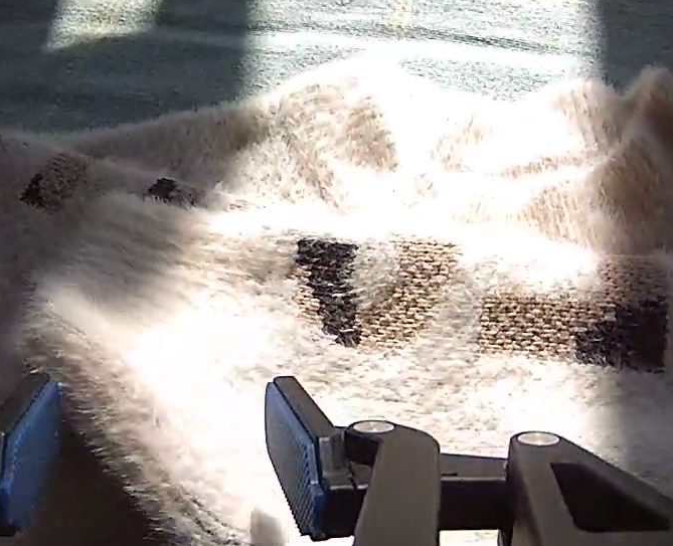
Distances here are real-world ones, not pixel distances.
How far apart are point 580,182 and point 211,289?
5.00 inches

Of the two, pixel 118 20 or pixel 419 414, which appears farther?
pixel 118 20

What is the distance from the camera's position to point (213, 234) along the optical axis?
0.807ft

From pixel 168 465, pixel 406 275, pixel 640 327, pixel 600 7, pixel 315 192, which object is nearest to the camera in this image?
pixel 168 465

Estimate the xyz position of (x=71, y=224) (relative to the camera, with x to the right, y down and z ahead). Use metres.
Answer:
(-0.096, -0.017, 0.261)

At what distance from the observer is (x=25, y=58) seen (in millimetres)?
362

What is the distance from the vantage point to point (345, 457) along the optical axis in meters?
0.10

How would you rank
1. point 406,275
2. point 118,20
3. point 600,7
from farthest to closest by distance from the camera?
point 118,20, point 600,7, point 406,275

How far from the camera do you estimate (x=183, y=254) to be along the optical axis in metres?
0.24

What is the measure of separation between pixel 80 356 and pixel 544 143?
17.2 centimetres

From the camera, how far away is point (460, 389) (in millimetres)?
205

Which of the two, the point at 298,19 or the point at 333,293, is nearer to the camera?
the point at 333,293

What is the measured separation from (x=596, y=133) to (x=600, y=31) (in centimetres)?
8.3

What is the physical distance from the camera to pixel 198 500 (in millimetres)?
168

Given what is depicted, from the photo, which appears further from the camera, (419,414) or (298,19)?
(298,19)

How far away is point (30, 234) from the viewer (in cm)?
26.0

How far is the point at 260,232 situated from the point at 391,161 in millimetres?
57

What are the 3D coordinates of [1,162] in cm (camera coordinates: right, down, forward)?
(-13.4, -4.4, 27.8)

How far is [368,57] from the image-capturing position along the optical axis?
320mm

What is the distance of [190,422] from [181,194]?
0.313 ft

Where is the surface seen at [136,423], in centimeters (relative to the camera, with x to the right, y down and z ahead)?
(-5.2, 4.0, 19.1)

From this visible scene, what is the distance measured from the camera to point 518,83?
0.974ft

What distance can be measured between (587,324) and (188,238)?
0.13 metres
